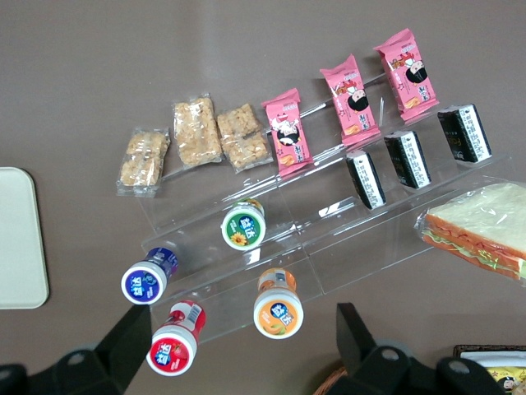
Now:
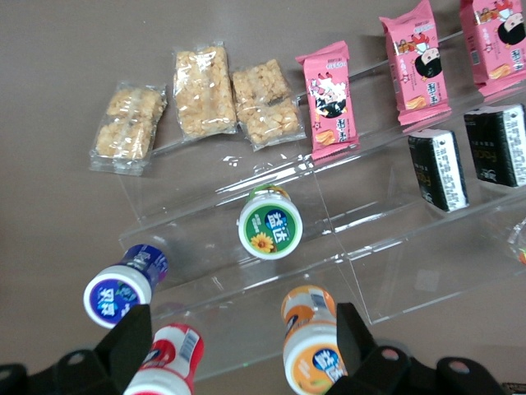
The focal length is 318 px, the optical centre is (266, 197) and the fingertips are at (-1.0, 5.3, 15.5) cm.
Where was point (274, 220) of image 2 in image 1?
[245, 223]
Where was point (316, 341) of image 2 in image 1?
[271, 299]
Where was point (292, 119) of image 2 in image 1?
[261, 148]
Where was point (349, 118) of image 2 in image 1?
[303, 145]
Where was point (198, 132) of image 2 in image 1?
[194, 162]
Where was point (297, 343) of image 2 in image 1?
[259, 301]
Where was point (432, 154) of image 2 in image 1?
[355, 169]
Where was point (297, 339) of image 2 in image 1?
[260, 299]
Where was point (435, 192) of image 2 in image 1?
[362, 195]
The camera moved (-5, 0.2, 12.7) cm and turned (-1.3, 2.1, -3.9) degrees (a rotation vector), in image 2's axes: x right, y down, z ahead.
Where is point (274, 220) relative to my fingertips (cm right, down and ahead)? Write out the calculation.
Match in image 1: (245, 223)
Lens distortion: small
Corrected for the turn = (245, 223) rotated by (1.3, -2.1, 3.9) degrees = (232, 214)
Parallax in x = 232 − 274 = -42 px
Pixels from centre = 232 − 266 = -34 px
Depth = (focal length × move right − pixels from centre × move ahead) / parallax = (318 × (-5) − (-34) × 12.7) / (-42) = (-1590 − (-431.8)) / (-42) = -1158.2 / (-42) = 27.6 cm
Right of the camera = (x − centre x) × depth / focal length = (274 − 266) × 27.6 / 318 = 0.7 cm
Down from the camera = (y − centre y) × depth / focal length = (220 − 197) × 27.6 / 318 = 2.0 cm
From the fingertips = (right, down, depth) − fingertips = (0.7, 2.0, 27.6) − (-1.0, 5.3, 15.5) = (1.7, -3.3, 12.1) cm
Is that point where the fingertips would close? no
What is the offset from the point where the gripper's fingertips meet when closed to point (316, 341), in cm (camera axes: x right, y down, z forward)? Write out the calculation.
Match in image 1: (271, 299)
Lens distortion: small
Corrected for the turn = (271, 299) rotated by (1.3, -2.1, 3.9) degrees = (253, 291)
Parallax in x = 253 − 316 = -63 px
Pixels from centre = 253 − 266 = -13 px
Depth = (focal length × move right − pixels from centre × move ahead) / parallax = (318 × (-5) − (-13) × 12.7) / (-63) = (-1590 − (-165.1)) / (-63) = -1424.9 / (-63) = 22.6 cm
Right of the camera = (x − centre x) × depth / focal length = (316 − 266) × 22.6 / 318 = 3.6 cm
Down from the camera = (y − centre y) × depth / focal length = (341 − 197) × 22.6 / 318 = 10.2 cm
From the fingertips = (right, down, depth) − fingertips = (3.6, 10.2, 22.6) − (-1.0, 5.3, 15.5) = (4.6, 4.9, 7.1) cm
Is that point where the fingertips would close? no
